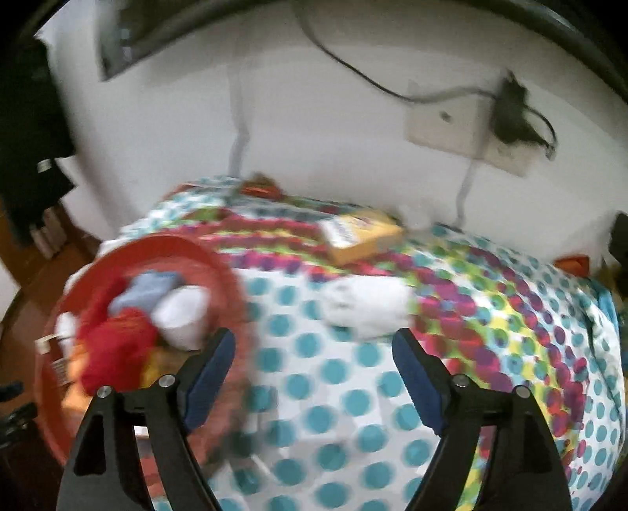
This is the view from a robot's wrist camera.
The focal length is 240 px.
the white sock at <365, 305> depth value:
18.8 cm
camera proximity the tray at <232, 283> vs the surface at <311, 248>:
the tray at <232, 283>
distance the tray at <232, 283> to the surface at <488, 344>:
26.4 cm
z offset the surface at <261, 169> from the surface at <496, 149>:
17.6 cm
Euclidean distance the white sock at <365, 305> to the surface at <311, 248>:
12.8 cm
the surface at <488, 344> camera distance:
19.0 cm
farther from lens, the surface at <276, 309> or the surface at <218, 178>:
the surface at <218, 178>
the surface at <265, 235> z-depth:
31.8 cm
